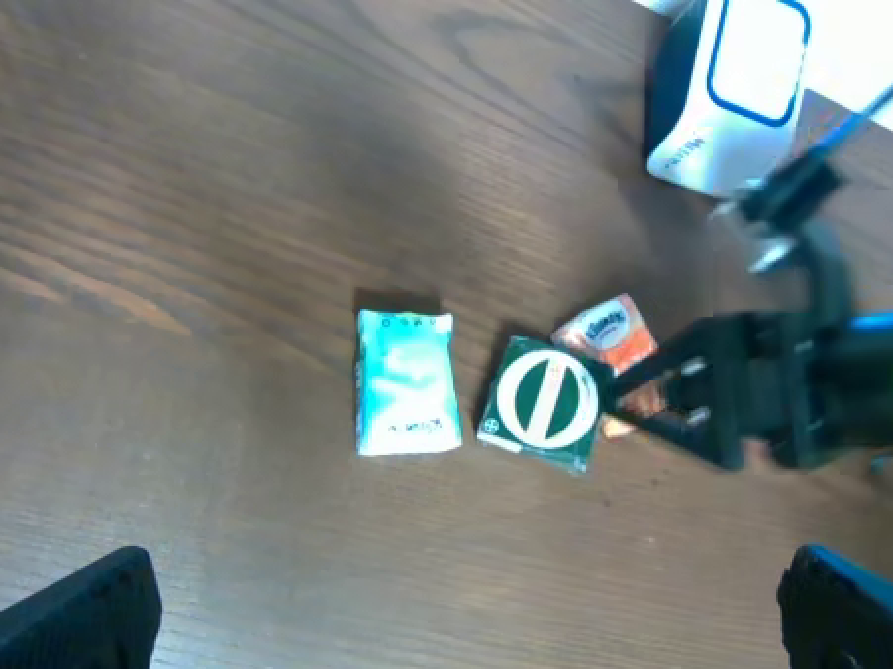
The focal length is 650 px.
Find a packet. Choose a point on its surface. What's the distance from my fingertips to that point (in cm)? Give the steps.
Where the fingertips would meet: at (459, 585), depth ~ 9.5 cm
Packet: at (408, 404), depth ~ 33.3 cm
Forward = object depth - fingertip depth = 33.3 - 9.5 = 23.8 cm
Right of the fingertips ~ -2.8 cm
Down from the fingertips ~ -1.0 cm
Straight-line distance = sqrt(forward**2 + right**2 + down**2) = sqrt(23.8**2 + (-2.8)**2 + (-1.0)**2) = 24.0 cm
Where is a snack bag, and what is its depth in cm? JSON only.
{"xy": [606, 335], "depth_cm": 39.1}
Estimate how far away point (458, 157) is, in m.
0.414
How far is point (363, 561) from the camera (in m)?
0.338
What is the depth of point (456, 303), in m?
0.390
